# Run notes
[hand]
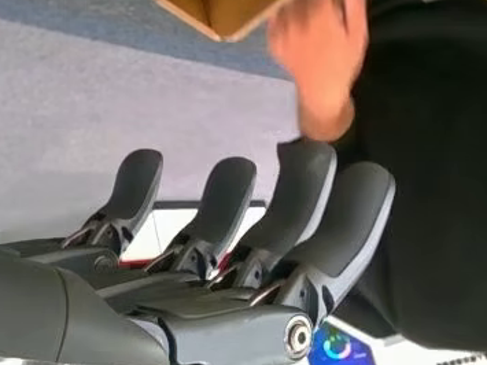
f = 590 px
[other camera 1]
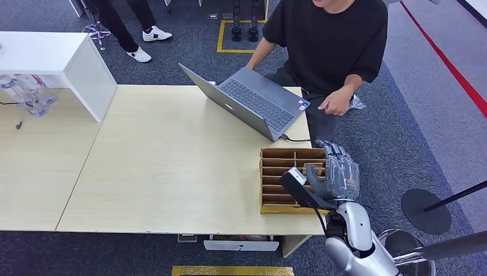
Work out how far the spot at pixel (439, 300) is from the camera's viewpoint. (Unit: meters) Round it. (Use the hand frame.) 0.64
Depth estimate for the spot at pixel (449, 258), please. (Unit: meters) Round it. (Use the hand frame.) 0.64
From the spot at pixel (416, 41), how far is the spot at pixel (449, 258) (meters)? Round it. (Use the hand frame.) 0.26
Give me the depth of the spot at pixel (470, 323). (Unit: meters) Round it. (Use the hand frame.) 0.63
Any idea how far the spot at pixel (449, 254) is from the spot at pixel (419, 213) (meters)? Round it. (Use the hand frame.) 0.05
